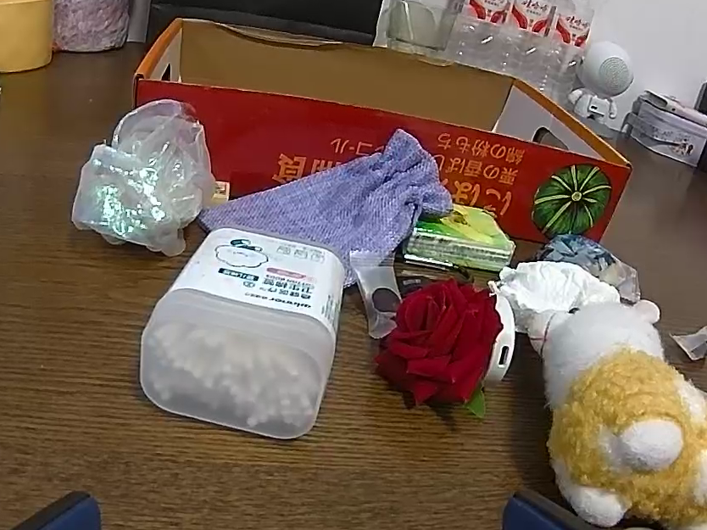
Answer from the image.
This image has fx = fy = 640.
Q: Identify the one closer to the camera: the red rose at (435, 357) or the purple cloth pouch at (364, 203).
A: The red rose.
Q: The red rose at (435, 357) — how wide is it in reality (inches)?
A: 1.6 in.
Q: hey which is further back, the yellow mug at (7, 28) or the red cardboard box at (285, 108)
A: The yellow mug.
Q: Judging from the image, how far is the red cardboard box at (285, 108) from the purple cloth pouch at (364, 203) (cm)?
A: 7.2 cm.
